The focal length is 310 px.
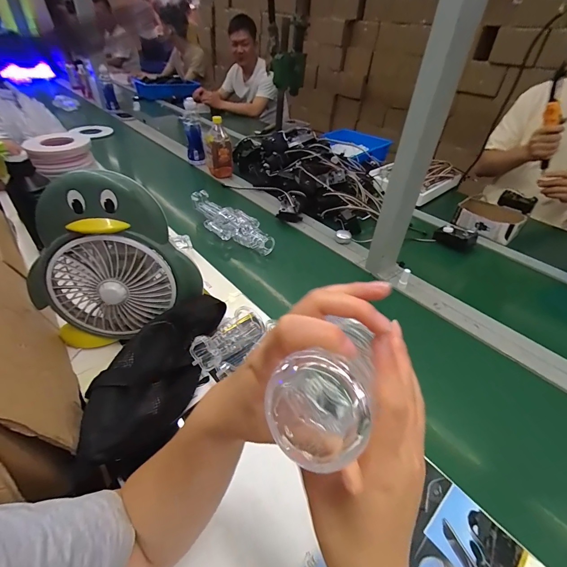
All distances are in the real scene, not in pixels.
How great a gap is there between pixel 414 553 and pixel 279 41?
5.129 feet

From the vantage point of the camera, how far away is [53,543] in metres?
0.238

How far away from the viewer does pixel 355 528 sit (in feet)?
0.608

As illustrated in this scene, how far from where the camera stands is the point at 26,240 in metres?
0.909

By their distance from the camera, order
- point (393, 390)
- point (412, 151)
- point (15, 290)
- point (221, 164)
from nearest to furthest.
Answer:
point (393, 390)
point (15, 290)
point (412, 151)
point (221, 164)

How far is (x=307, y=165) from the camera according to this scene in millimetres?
1058

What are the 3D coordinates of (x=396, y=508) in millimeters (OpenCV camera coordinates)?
(66, 131, 182)

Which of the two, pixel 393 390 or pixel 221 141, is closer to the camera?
pixel 393 390

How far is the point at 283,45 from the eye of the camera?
1.271 m

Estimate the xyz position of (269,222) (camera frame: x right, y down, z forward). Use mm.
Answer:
(-45, -198, 1017)

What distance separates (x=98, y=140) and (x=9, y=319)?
1475mm

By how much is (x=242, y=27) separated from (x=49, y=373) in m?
1.897

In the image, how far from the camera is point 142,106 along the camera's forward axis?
2255 millimetres

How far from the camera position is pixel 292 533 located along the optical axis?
0.363 meters

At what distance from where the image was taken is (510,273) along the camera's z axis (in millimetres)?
951

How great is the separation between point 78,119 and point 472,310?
2.422m

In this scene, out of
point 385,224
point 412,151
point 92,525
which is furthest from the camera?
point 385,224

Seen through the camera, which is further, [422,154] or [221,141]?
[221,141]

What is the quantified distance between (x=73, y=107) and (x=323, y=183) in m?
1.888

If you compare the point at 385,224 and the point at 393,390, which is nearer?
the point at 393,390

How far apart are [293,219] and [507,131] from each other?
967mm

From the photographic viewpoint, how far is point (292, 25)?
3.886ft

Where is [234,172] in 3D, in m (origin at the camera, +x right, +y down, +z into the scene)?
(-0.200, -0.457, 1.281)
